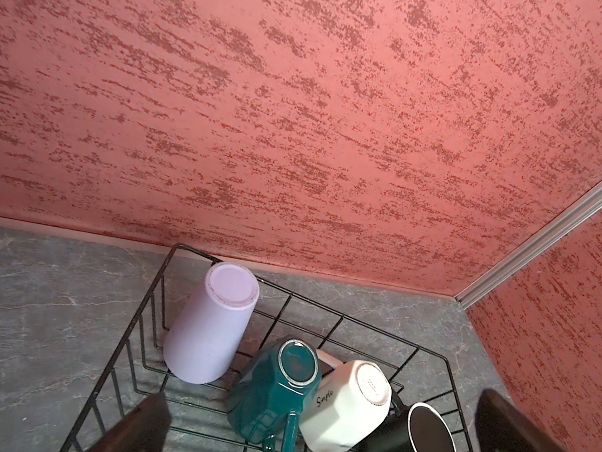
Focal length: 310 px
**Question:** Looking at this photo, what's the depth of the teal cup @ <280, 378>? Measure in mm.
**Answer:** 315

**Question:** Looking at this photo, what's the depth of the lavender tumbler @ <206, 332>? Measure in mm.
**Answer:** 329

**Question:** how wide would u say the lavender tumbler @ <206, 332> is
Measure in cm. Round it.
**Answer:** 7

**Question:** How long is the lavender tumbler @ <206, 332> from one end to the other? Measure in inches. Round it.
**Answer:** 6

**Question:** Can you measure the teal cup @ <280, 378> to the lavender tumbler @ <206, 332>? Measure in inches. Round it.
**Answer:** 4

